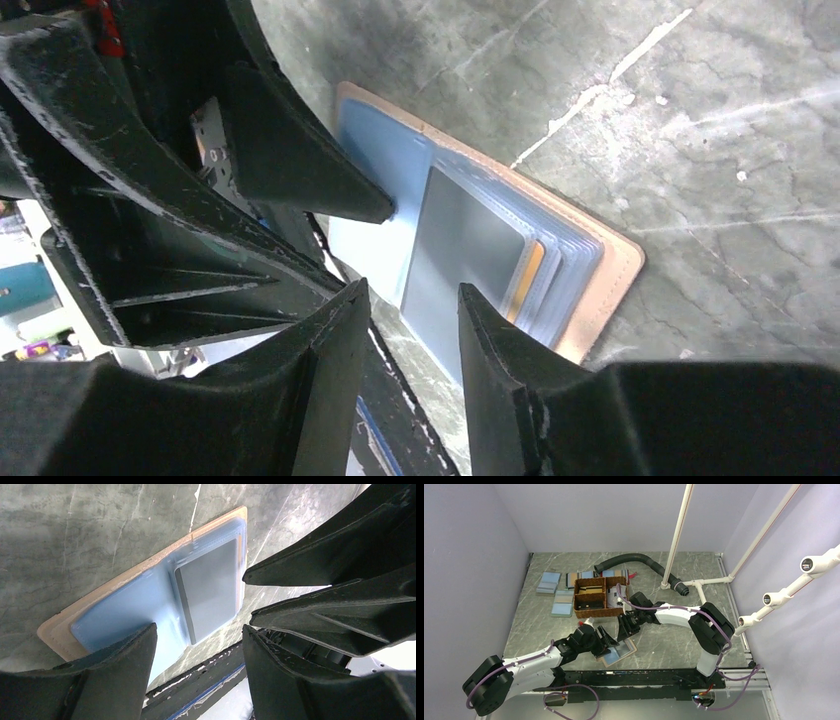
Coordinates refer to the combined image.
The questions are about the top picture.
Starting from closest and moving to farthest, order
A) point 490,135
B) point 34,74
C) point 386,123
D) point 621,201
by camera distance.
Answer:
point 34,74 → point 621,201 → point 490,135 → point 386,123

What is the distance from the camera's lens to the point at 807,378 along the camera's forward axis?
1.27 inches

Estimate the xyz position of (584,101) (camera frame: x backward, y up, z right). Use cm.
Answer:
(-13.4, 4.2, 4.9)

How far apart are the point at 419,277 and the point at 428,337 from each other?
0.096 feet

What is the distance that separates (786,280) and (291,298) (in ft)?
0.482

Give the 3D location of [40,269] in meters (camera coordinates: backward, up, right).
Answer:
(-2.118, -0.166, -1.932)

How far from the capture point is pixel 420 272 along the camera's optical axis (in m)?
0.194

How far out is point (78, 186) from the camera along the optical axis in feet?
0.361

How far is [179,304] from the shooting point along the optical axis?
152 millimetres

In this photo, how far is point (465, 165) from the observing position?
6.68 inches

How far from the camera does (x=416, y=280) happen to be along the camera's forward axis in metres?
0.199

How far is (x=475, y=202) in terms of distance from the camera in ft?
0.527

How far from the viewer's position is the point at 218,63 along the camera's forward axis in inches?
6.69

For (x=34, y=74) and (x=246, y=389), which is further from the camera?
(x=34, y=74)

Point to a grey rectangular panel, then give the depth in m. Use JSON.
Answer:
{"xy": [465, 242], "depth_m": 0.168}

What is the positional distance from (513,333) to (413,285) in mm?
110

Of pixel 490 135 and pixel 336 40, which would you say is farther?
pixel 336 40

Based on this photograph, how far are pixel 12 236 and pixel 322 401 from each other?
304.7cm
